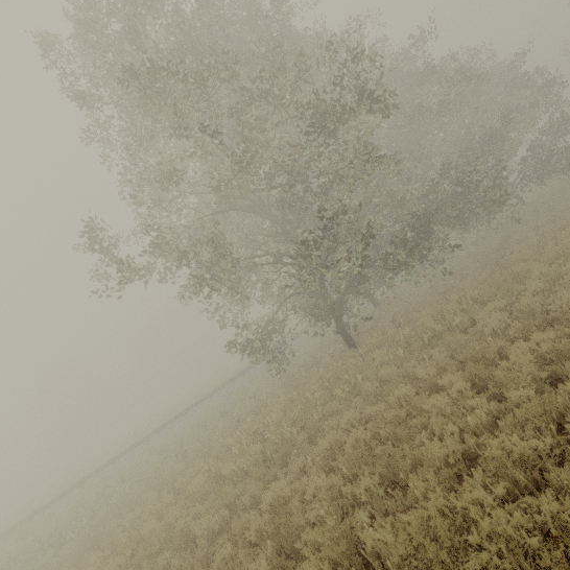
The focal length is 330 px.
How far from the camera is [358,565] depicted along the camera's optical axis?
490 centimetres

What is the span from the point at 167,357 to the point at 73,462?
2335 cm

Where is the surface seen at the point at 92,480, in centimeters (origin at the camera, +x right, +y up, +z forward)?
(-1320, -1330, 2311)

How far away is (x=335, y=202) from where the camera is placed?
14644mm

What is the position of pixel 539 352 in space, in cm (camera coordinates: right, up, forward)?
(507, -132, 689)

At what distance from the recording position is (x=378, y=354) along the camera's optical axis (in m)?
12.2

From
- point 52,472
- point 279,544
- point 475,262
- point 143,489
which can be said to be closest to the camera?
point 279,544

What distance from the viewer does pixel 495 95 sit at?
2108 cm

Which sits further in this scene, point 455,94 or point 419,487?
point 455,94

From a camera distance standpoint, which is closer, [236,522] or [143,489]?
[236,522]

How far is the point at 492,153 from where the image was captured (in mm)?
18888

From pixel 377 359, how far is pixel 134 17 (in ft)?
45.3

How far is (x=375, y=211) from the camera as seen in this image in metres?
16.3

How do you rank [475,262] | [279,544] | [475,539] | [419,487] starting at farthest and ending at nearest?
[475,262]
[279,544]
[419,487]
[475,539]

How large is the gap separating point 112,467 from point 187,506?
17.0m

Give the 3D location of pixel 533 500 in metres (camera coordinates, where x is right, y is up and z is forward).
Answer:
(2.97, -2.57, 4.21)

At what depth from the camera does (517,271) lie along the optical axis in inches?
475

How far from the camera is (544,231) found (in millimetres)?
14714

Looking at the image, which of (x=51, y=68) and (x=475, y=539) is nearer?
(x=475, y=539)

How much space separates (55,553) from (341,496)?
1421 centimetres
